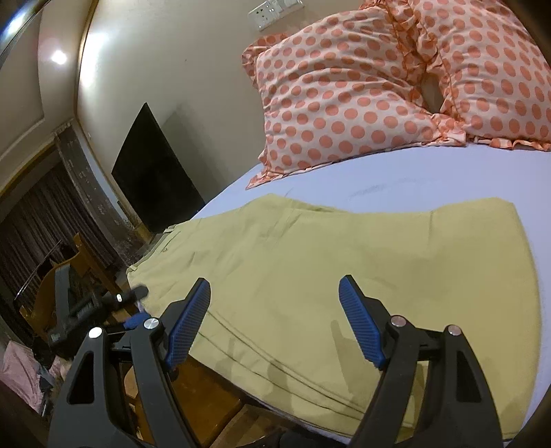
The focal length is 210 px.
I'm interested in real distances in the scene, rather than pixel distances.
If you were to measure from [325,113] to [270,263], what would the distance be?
339mm

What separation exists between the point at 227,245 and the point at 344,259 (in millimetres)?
200

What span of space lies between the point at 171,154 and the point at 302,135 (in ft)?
1.991

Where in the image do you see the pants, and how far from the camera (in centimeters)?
[321, 253], 22.8 centimeters

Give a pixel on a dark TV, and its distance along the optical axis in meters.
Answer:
(155, 172), 0.946 meters

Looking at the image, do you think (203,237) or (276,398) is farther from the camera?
(203,237)

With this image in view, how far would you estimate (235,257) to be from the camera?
0.304 metres

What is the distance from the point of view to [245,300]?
0.730ft

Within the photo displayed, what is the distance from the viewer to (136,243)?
7.224 ft

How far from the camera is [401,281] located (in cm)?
15.1

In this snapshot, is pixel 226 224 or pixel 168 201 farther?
pixel 168 201

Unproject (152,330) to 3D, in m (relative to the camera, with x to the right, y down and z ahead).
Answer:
(-0.049, 0.042, 0.065)

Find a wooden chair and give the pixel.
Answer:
(84, 258)

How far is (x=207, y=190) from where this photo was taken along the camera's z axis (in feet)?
3.617

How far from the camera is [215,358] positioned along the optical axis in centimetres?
17.0

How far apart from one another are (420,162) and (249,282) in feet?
1.047

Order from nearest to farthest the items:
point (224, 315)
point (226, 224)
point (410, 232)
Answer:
point (410, 232) < point (224, 315) < point (226, 224)

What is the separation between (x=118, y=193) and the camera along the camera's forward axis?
2272 millimetres

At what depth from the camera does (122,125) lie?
1.180 m

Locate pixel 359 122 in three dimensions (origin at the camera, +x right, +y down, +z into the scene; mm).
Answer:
(167, -200, 364)
